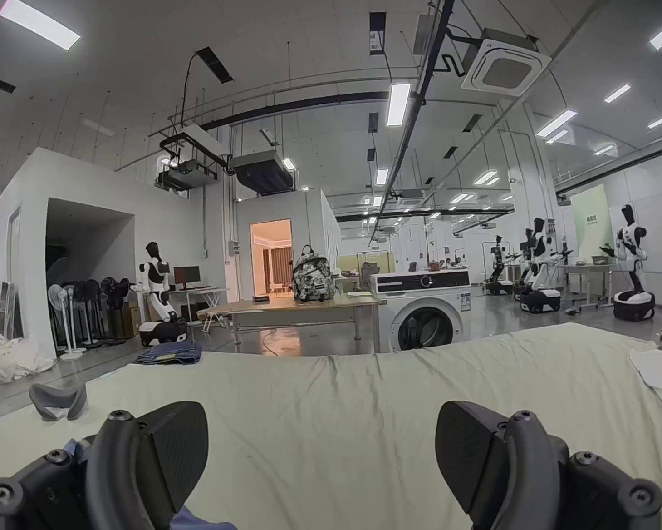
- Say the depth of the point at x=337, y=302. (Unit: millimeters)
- About 1374 mm.
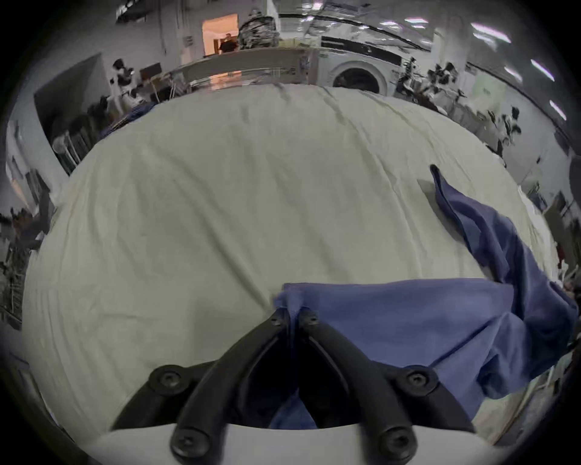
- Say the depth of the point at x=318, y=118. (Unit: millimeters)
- About 267 mm.
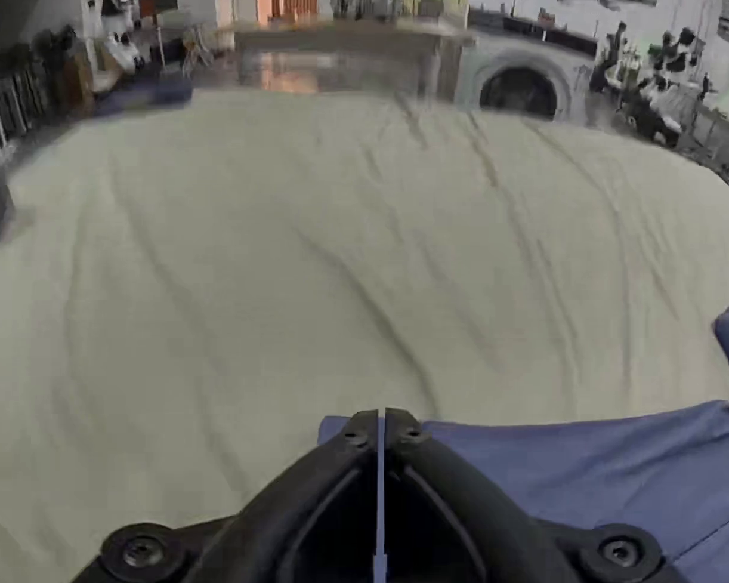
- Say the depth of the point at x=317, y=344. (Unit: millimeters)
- About 251 mm.
